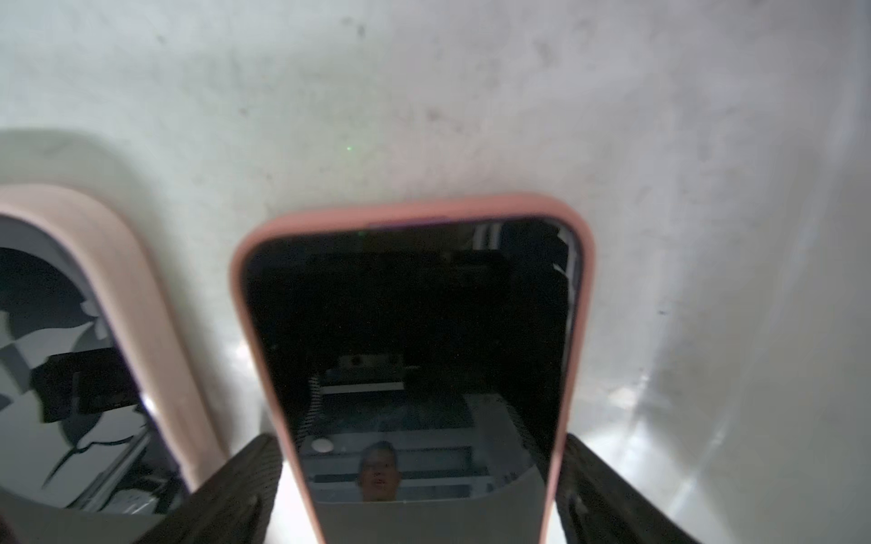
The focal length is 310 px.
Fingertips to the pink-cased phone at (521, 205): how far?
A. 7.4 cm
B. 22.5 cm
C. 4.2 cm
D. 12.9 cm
A
